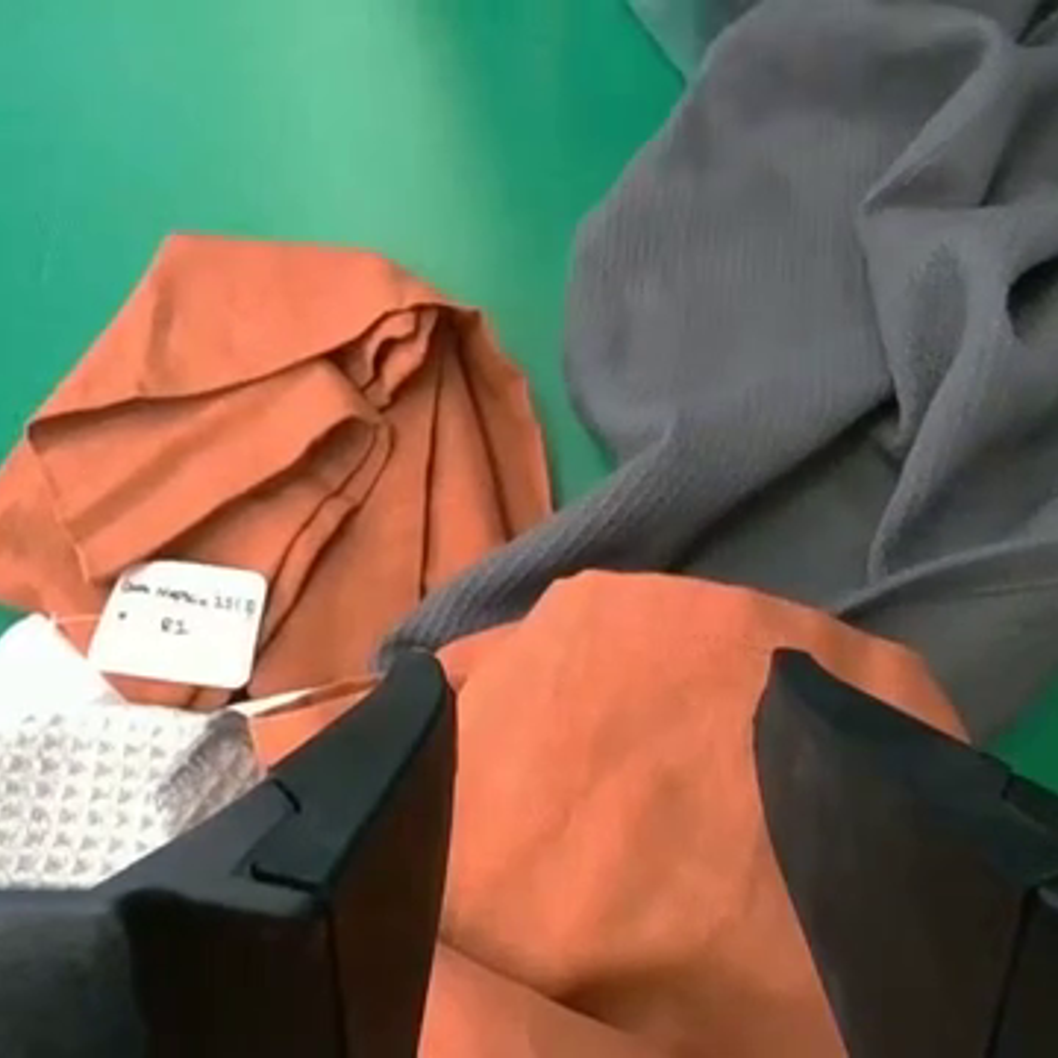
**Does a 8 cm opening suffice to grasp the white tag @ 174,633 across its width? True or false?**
True

